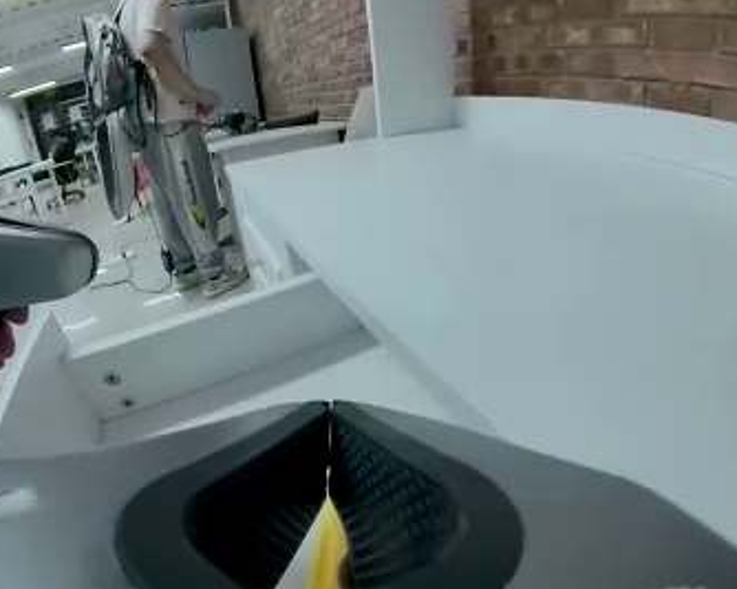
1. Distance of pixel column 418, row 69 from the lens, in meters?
Around 0.68 m.
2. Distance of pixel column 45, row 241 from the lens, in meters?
Around 0.09 m.
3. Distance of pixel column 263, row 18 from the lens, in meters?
Around 1.80 m.
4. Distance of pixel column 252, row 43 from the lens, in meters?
Around 2.15 m.
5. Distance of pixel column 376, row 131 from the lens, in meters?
Around 1.12 m.
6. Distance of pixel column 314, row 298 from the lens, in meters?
Around 0.31 m.
